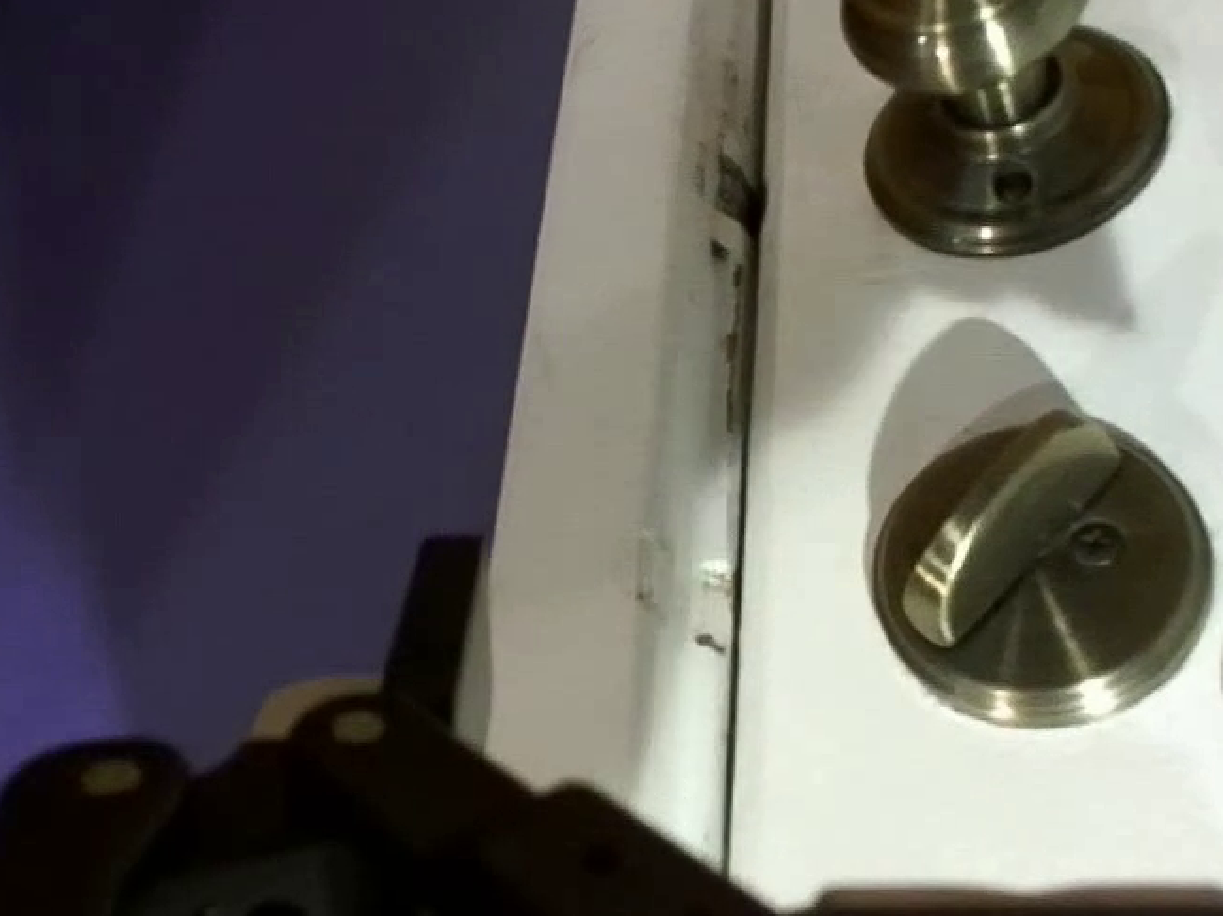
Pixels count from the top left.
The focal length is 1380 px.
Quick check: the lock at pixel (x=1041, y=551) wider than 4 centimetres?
yes
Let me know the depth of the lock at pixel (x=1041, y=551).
about 26.3 centimetres
